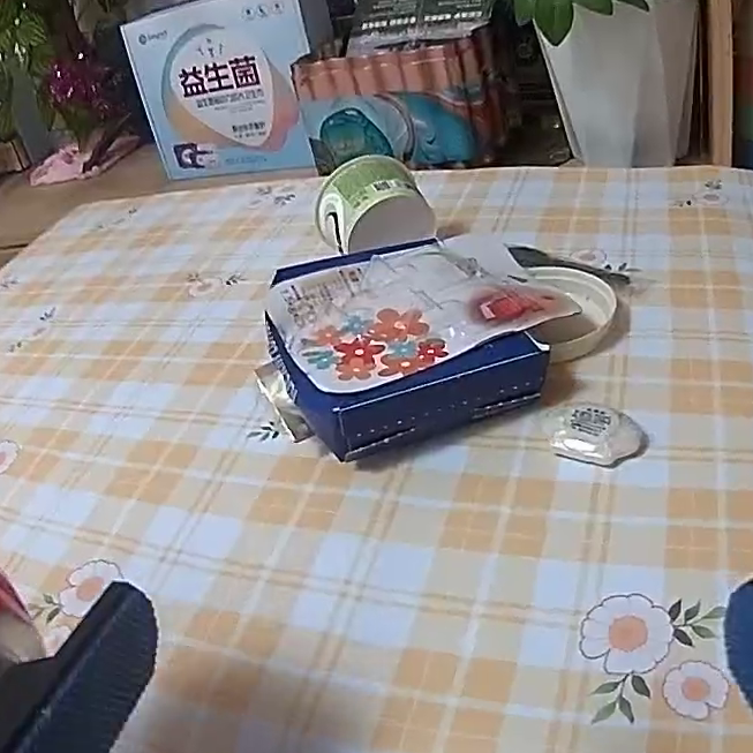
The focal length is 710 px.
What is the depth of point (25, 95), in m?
1.11
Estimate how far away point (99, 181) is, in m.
1.01
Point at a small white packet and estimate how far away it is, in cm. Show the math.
Pixel: (596, 437)
Endpoints: (563, 429), (645, 445)
Size in the image = sqrt((645 - 563)**2 + (445 - 429)**2) = 84 px
Real size ~ 4.3 cm
Depth = focal length * real size / size in the image = 710 * 4.3 / 84 = 36.3 cm
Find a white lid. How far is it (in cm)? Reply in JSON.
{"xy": [581, 326], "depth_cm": 44.0}
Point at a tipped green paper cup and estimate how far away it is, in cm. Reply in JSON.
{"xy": [369, 206], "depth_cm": 47.9}
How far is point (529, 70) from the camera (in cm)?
79.9
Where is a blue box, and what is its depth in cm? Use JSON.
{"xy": [421, 391], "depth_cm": 35.0}
